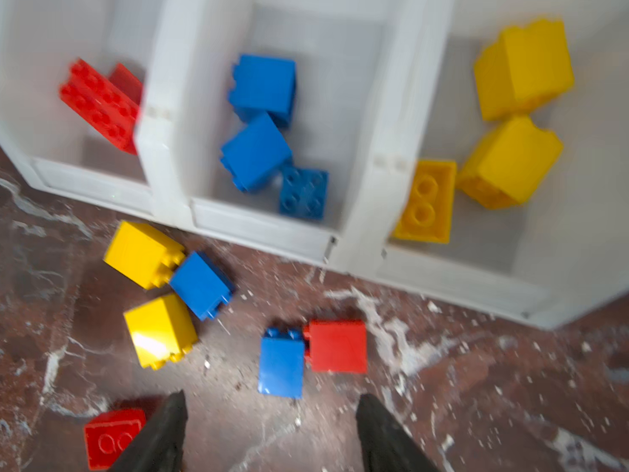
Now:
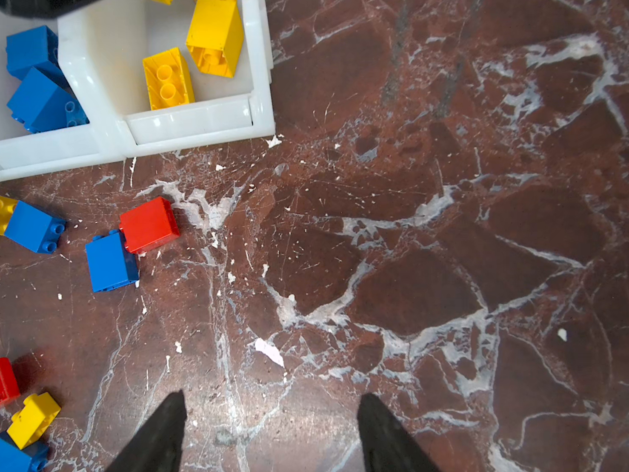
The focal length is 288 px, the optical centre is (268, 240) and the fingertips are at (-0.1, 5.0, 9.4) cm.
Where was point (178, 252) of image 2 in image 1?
[354, 378]
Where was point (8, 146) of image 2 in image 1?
[221, 213]
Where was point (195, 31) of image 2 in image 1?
[494, 162]
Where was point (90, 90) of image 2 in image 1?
[380, 214]
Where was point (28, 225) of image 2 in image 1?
[198, 285]
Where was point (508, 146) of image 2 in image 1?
out of view
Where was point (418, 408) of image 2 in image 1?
out of view
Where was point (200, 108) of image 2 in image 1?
[480, 278]
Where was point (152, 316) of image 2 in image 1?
[304, 431]
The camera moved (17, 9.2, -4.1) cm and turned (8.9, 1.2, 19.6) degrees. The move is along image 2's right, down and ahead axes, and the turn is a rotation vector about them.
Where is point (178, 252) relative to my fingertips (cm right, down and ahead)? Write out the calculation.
Match in image 1: (354, 378)
Lens distortion: small
Without the rotation = (354, 378) rotated by (-8.9, -1.2, -19.6) degrees = (407, 395)
Shift in x = 407 - 178 = 229 px
Pixels from centre = 407 - 268 = 139 px
Depth = (focal length × move right - pixels from centre × move ahead) / shift = (288 × 17 - 139 × (-4.1)) / 229 = (4896 - (-569.9)) / 229 = 5465.9 / 229 = 23.9 cm
Right of the camera = (x - centre x) × depth / focal length = (178 - 268) × 23.9 / 288 = -7.5 cm
Down from the camera = (y - centre y) × depth / focal length = (252 - 240) × 23.9 / 288 = 1.0 cm
From the fingertips = (right, down, depth) - fingertips = (-7.5, 1.0, 23.9) - (-0.1, 5.0, 9.4) = (-7.4, -4.0, 14.5) cm
Between the fingers? no
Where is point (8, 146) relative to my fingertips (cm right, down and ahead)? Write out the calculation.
Match in image 1: (221, 213)
Lens distortion: small
Without the rotation = (221, 213) rotated by (-8.9, -1.2, -19.6) degrees = (216, 275)
Shift in x = 216 - 8 = 208 px
Pixels from centre = 216 - 268 = -52 px
Depth = (focal length × move right - pixels from centre × move ahead) / shift = (288 × 17 - (-52) × (-4.1)) / 208 = (4896 - 213.2) / 208 = 4682.8 / 208 = 22.5 cm
Right of the camera ≈ -20.4 cm
Down from the camera ≈ -6.9 cm
From the fingertips = (right, down, depth) - fingertips = (-20.4, -6.9, 22.5) - (-0.1, 5.0, 9.4) = (-20.3, -11.9, 13.1) cm
Between the fingers? no
